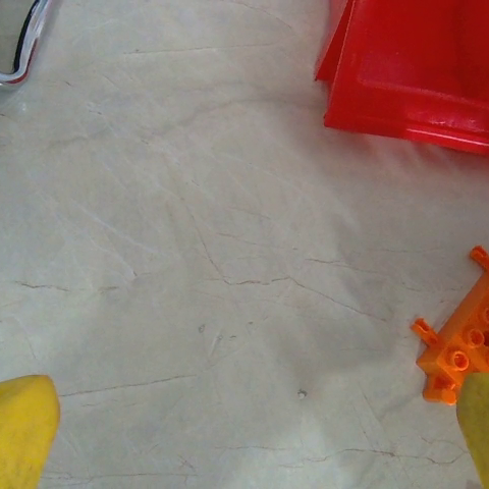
### Pick right or left: where are the gripper jaws relative to the red container at pixel [455, 73] in the photo?
A: left
B: right
A

### Would a 30 centimeters advance of the gripper push its fingertips past the spot where they're even with the red container at pixel [455, 73]?
A: Yes
B: No
A

